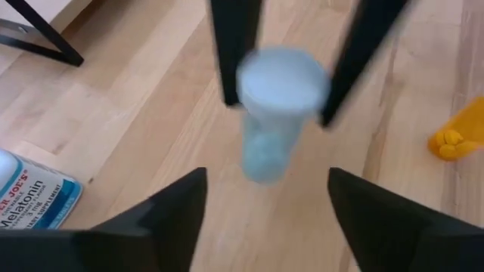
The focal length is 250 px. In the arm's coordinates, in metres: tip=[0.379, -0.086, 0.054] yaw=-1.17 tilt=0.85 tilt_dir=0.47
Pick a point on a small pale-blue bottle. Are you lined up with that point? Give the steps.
Small pale-blue bottle: pixel (283, 80)
Where the gripper would land if lowered straight down: (266, 181)
Error right in the picture ~ 0.006 m
Error up in the picture ~ 0.014 m
Picture right, in the arm's axes = (cos(yaw), sin(yaw)) = (cos(-1.17), sin(-1.17)) = (0.390, -0.921)
Picture up, in the arm's axes = (-sin(yaw), cos(yaw)) = (0.921, 0.390)
Move = error right * picture right + error up * picture up = 0.006 * (0.390, -0.921) + 0.014 * (0.921, 0.390) = (0.015, 0.000) m
Target = tip + move = (0.379, -0.086) + (0.015, 0.000) = (0.394, -0.086) m
Distance to move = sqrt(0.015**2 + 0.000**2) = 0.015 m
Lined up (within 0.02 m)? 0.015 < 0.02, so yes
